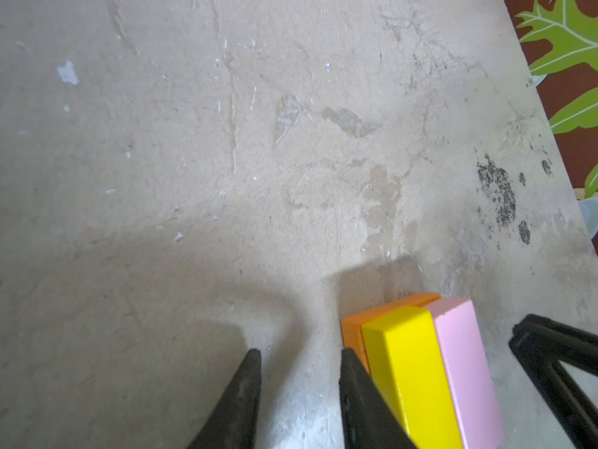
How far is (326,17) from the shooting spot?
0.500 feet

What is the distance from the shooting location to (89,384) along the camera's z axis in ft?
0.262

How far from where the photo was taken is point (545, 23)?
0.312 meters

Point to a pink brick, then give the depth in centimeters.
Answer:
(459, 357), 11.1 centimeters

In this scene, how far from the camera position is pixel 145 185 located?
95mm

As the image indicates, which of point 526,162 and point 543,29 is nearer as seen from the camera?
point 526,162

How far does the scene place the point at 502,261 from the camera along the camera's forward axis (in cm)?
19.2

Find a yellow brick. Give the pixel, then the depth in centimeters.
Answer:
[405,365], 9.8 centimeters

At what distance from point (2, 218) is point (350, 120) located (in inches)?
5.91

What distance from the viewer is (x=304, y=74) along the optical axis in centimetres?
13.7

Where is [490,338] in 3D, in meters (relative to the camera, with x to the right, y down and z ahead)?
(0.131, 0.072, 0.170)

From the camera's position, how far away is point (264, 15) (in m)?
0.133

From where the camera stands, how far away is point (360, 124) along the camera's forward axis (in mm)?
150

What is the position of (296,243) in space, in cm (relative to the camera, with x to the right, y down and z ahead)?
(-0.1, 0.8, 11.9)

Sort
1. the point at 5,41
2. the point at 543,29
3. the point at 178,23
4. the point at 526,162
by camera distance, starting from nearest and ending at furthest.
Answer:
the point at 5,41
the point at 178,23
the point at 526,162
the point at 543,29

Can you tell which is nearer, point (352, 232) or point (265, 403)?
point (265, 403)

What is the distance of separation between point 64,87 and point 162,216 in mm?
54

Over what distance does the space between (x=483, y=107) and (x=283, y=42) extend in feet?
0.627

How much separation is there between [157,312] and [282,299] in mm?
48
